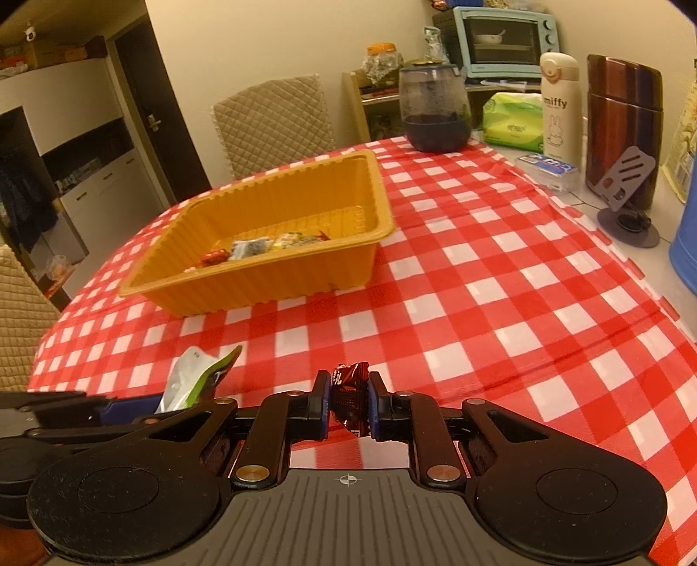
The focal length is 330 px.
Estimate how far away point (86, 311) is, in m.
0.39
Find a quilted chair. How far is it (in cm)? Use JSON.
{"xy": [275, 126], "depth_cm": 107.2}
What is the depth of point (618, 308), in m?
0.20
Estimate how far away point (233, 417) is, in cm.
8.5
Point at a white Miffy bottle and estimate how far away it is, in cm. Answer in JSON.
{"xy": [560, 107], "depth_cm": 33.0}
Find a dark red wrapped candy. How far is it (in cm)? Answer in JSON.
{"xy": [349, 392], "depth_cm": 12.2}
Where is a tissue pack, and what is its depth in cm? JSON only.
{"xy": [514, 122], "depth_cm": 46.6}
